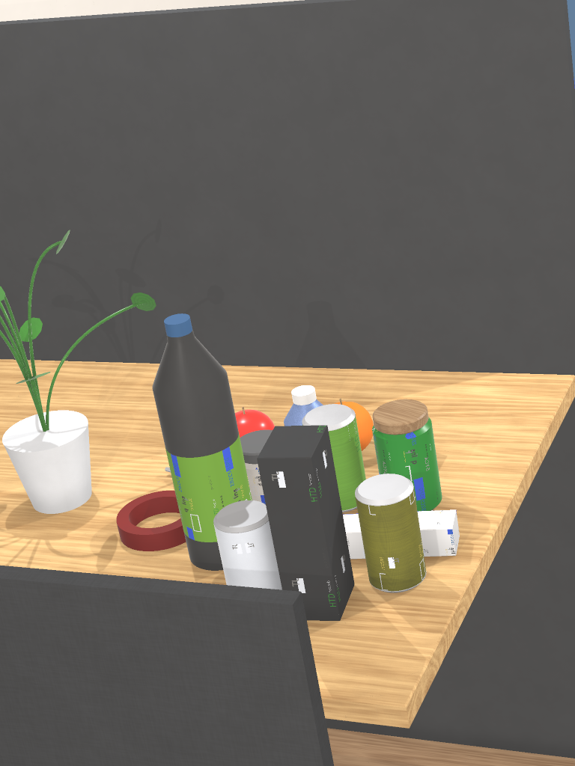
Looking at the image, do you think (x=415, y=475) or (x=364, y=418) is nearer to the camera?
(x=415, y=475)

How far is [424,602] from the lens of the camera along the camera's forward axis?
183.8 centimetres

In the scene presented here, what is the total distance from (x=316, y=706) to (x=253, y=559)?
1.328ft

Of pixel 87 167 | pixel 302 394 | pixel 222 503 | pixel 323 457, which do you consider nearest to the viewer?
pixel 323 457

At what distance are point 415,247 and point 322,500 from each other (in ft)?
2.259

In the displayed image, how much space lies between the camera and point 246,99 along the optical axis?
2.360 meters

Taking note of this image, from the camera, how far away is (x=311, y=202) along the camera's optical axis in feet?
7.866

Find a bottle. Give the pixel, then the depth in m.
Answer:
[198,437], 1.891 m

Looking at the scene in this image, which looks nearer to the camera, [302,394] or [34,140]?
[302,394]

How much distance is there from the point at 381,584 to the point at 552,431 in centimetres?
43.2

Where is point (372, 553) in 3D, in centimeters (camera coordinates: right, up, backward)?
(9.5, -19.1, -184.8)

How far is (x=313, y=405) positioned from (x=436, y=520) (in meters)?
0.245

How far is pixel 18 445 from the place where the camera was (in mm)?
2127

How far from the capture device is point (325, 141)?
2344mm

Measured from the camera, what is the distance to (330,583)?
5.940 feet

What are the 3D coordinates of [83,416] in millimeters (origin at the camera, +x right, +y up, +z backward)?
(-269, -44, -2174)

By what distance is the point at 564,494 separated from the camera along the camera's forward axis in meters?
2.466

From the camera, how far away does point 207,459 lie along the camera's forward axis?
1.904 meters
